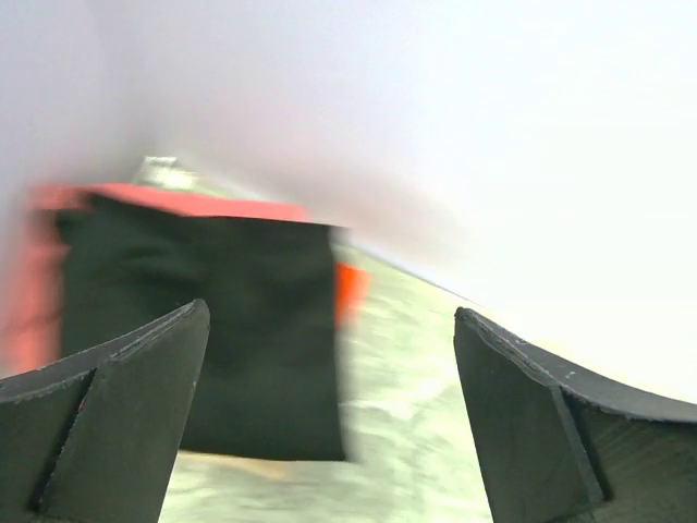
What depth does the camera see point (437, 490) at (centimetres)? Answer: Close to 44.6 cm.
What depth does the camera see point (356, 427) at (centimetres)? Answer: Close to 44.3 cm.
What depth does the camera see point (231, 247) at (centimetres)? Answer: Close to 38.1 cm.
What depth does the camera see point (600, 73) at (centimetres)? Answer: Close to 23.0 cm.
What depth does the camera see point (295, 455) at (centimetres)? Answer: Close to 31.5 cm.
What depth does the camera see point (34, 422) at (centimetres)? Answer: Close to 6.8 cm.
